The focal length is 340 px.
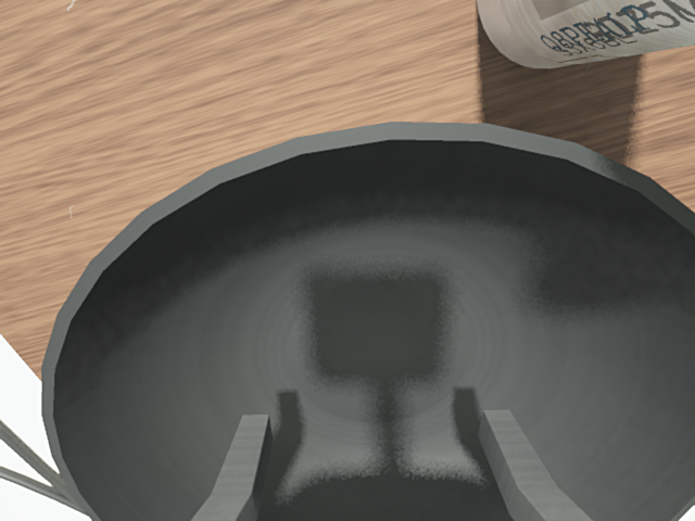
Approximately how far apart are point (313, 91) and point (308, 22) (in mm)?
18

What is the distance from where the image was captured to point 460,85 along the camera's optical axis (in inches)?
4.28

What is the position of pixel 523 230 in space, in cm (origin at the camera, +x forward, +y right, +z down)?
(10.5, 5.4, -0.9)

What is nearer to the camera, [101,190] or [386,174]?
[386,174]

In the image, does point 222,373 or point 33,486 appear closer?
point 222,373

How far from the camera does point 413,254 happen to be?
0.127m

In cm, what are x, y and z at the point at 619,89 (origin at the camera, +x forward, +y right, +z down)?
(11.0, 8.7, -5.5)

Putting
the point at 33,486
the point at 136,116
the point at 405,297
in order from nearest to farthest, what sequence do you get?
the point at 136,116 → the point at 405,297 → the point at 33,486

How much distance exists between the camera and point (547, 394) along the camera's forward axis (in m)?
0.142

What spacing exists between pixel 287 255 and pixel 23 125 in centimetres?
9.6

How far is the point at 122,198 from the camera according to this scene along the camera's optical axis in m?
0.123

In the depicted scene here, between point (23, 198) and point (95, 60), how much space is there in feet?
0.189

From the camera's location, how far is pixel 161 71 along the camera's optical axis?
10.6 centimetres

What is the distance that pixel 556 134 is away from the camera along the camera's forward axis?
0.378 feet

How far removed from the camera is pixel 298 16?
0.331 ft

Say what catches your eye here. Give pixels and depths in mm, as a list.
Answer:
- bowl (386, 332): 144 mm

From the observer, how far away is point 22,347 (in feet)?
0.492

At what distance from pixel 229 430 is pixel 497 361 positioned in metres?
0.120
